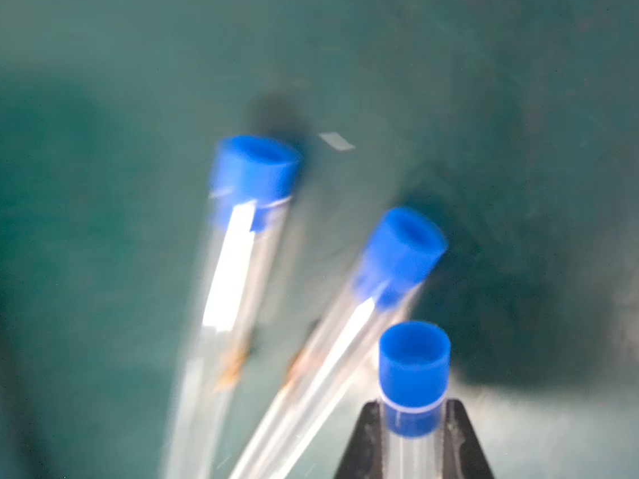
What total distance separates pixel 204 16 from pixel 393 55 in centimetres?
5.3

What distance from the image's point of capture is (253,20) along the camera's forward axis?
10.0 cm

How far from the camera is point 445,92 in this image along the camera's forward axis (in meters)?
0.084

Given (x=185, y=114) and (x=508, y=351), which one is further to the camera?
(x=185, y=114)

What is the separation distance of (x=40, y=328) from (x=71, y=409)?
0.112 ft

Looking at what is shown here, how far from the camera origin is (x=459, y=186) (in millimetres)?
88

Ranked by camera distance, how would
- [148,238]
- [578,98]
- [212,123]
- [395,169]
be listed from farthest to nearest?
[148,238] → [212,123] → [395,169] → [578,98]

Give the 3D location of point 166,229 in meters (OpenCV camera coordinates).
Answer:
(-0.046, -0.004, 0.134)

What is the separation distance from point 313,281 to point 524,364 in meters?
0.062

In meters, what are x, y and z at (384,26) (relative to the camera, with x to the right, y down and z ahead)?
(0.016, -0.047, 0.086)

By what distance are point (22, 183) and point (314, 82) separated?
114mm

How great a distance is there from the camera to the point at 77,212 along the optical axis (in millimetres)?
149

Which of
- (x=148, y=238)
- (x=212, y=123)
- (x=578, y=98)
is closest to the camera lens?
(x=578, y=98)

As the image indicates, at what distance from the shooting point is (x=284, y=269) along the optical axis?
119 mm

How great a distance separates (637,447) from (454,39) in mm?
109

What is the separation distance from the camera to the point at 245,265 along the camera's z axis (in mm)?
122

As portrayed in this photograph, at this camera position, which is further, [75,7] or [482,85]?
[75,7]

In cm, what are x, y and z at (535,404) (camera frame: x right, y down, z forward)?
(5.9, 4.2, 9.7)

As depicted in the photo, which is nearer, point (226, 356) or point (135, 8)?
point (135, 8)

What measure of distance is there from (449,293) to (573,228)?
0.114 feet

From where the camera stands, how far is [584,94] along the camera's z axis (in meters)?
0.070

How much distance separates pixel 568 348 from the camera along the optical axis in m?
0.088

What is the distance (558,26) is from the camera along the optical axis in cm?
6.9
